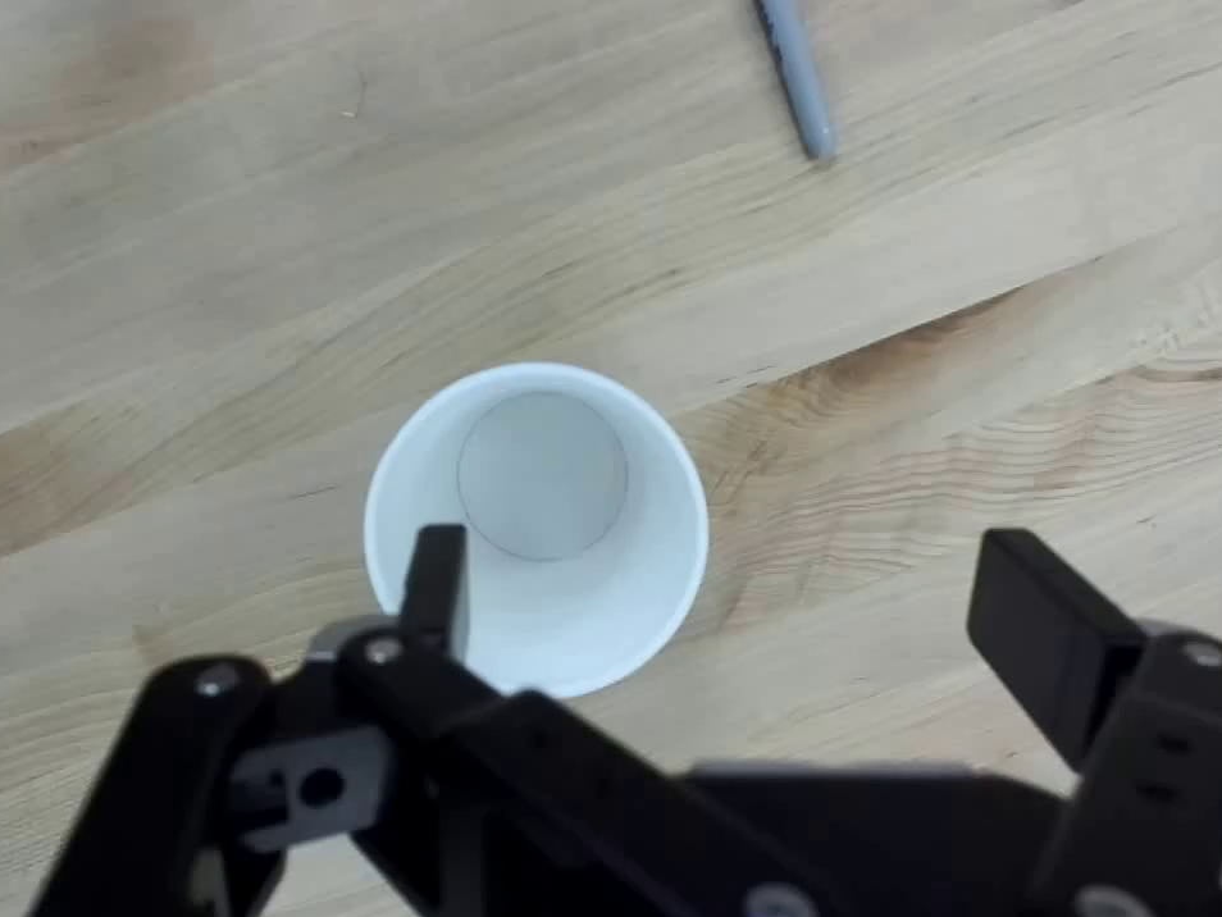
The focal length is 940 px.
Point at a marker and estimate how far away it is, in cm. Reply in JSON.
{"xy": [794, 74], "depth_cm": 32.2}
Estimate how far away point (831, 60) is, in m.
0.33
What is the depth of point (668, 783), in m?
0.09
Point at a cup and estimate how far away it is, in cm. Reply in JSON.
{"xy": [538, 459], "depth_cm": 34.0}
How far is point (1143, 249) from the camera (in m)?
0.33
